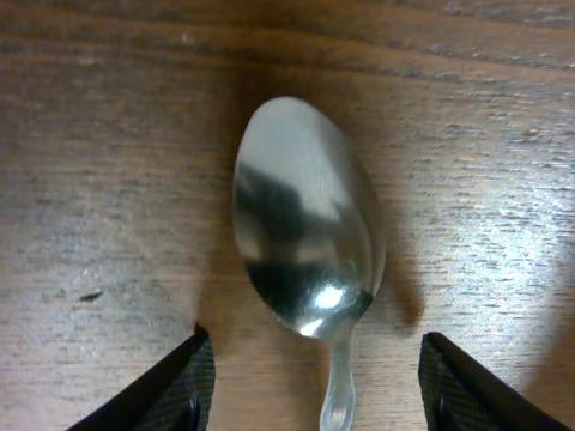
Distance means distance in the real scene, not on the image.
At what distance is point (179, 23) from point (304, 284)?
4.5 cm

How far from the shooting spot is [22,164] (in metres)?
0.072

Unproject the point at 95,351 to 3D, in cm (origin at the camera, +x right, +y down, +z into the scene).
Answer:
(-4.7, 3.3, 9.9)

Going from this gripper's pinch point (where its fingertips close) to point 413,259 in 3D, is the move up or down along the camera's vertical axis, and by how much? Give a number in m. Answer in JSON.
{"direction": "up", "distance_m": 0.024}

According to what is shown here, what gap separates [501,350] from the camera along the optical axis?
0.101 m

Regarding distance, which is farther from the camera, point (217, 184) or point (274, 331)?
point (274, 331)

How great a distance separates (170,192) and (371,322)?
5.6 centimetres

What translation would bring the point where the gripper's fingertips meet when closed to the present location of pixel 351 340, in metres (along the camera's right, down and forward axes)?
(0.009, -0.002, 0.003)

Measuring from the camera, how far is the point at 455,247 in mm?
82

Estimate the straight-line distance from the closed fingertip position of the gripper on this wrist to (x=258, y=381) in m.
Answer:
0.022

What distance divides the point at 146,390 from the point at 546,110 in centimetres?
8.5

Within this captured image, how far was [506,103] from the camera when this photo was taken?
0.065 meters

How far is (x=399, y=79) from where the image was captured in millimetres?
63

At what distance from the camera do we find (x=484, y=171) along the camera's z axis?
7.2 cm

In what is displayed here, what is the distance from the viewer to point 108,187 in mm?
74

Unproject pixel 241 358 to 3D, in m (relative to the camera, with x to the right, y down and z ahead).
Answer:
(-0.012, 0.037, 0.101)

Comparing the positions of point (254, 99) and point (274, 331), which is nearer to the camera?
point (254, 99)

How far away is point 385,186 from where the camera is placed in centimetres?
7.4

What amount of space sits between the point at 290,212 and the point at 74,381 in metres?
0.082

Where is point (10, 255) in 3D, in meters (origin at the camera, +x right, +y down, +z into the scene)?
(-0.056, 0.008, 0.083)

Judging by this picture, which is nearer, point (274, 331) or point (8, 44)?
point (8, 44)

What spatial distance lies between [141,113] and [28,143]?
0.82 inches

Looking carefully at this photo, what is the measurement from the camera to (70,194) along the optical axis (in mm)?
75

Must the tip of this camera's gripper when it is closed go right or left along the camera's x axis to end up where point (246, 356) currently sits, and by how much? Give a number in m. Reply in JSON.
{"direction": "left", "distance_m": 0.018}
